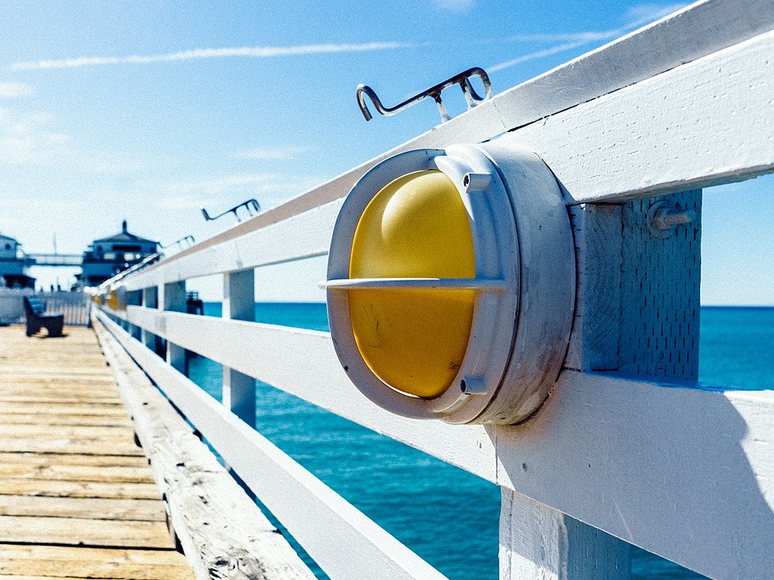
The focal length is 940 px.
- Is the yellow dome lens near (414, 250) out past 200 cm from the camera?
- No
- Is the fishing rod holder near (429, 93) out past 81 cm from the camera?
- Yes
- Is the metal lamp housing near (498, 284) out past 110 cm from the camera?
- No
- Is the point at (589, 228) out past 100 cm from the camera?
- No
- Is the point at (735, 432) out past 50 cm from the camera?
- Yes
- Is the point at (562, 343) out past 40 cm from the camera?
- Yes
